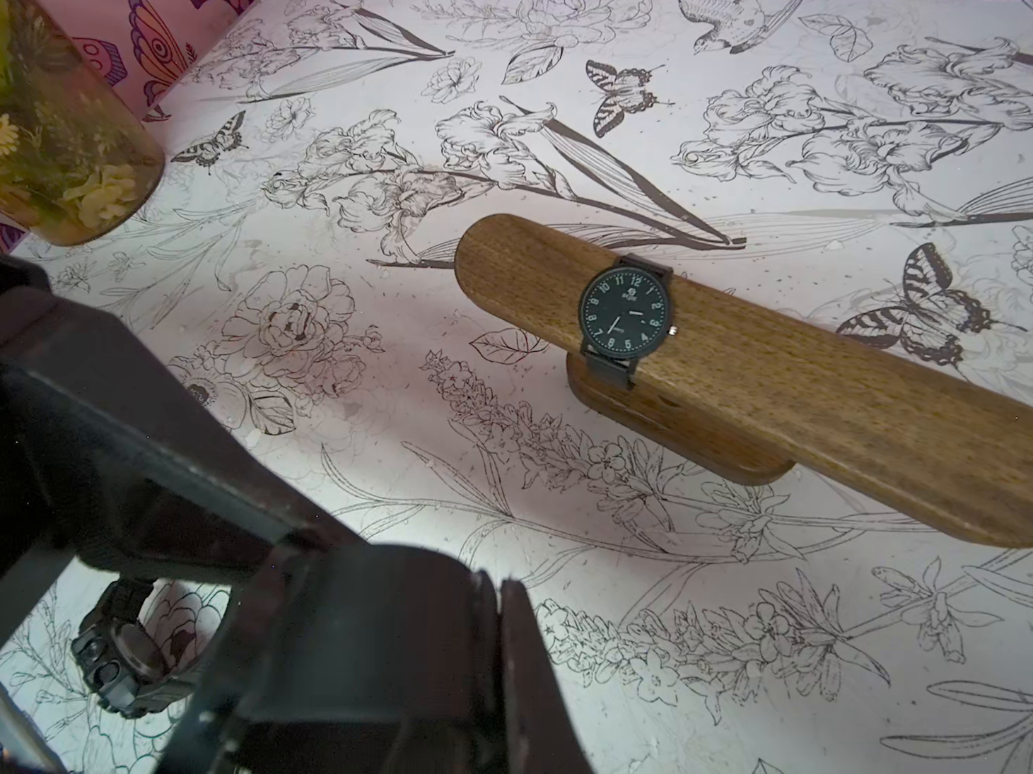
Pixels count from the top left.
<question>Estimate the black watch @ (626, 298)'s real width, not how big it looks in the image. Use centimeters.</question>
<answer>Side to side, the width of the black watch @ (626, 298) is about 3.9 cm.</answer>
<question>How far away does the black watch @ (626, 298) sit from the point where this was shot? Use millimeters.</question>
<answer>The range from the camera to the black watch @ (626, 298) is 213 mm.</answer>
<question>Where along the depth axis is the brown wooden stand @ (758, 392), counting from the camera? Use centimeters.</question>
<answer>The depth of the brown wooden stand @ (758, 392) is 19.2 cm.</answer>
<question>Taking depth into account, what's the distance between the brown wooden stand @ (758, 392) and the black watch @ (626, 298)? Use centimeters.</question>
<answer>Going straight from the brown wooden stand @ (758, 392) to the black watch @ (626, 298) covers 6.3 cm.</answer>
